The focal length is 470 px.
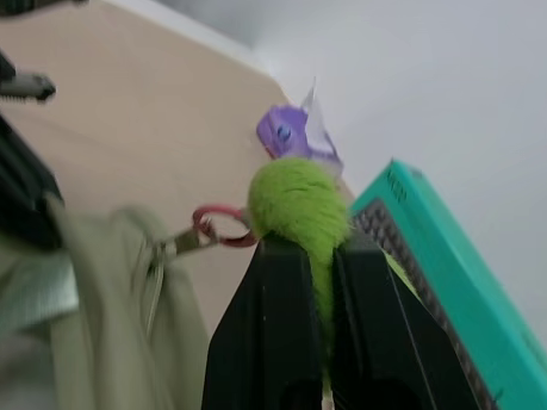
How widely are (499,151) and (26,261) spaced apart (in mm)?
630

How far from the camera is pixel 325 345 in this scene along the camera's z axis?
77 millimetres

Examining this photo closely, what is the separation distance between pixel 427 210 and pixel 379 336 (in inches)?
16.50

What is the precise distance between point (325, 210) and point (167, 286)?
3.84 inches

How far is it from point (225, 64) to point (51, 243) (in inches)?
27.05

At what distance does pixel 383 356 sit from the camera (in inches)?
2.47

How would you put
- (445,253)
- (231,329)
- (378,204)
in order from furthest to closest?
(378,204), (445,253), (231,329)

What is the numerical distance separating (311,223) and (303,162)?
14 mm

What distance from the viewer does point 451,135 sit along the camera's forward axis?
2.301ft

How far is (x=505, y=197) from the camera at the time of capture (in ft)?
2.101

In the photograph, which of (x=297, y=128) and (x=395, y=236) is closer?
(x=395, y=236)

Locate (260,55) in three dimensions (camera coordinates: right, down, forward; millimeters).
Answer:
(-28, -315, 980)

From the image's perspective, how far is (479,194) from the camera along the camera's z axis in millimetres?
665

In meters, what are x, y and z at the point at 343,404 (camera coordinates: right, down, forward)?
(0.011, 0.030, 0.072)

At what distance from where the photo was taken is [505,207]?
63.9 centimetres

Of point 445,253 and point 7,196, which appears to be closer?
point 7,196

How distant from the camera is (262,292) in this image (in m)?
0.069

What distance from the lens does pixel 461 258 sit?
16.62 inches

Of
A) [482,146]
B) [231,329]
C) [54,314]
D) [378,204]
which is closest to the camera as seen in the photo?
[231,329]

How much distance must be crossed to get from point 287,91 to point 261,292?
2.882 ft

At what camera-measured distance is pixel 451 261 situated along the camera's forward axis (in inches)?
16.68

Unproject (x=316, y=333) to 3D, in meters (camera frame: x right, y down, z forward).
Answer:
(0.006, 0.017, 0.064)
